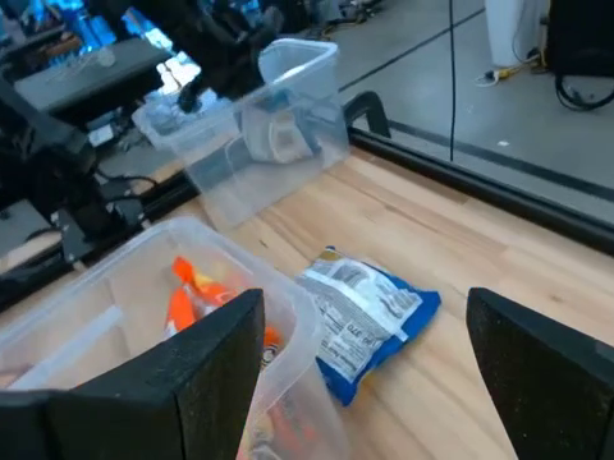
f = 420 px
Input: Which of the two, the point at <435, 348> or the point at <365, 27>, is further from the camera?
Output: the point at <365, 27>
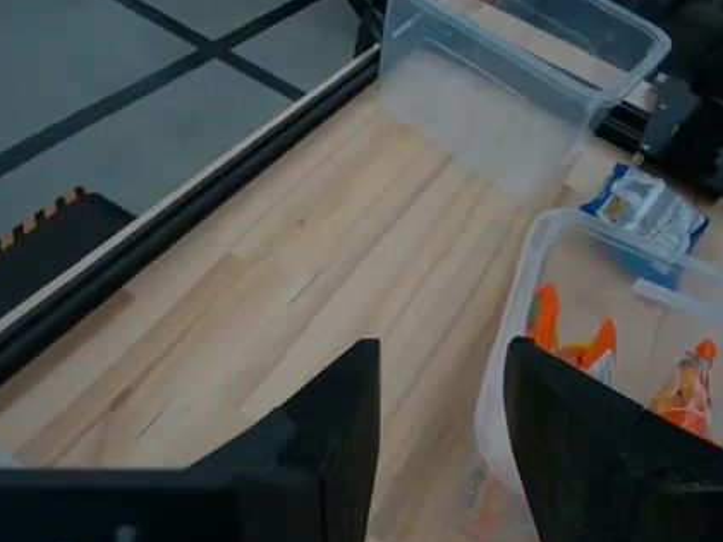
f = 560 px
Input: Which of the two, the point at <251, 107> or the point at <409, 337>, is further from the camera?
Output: the point at <251, 107>
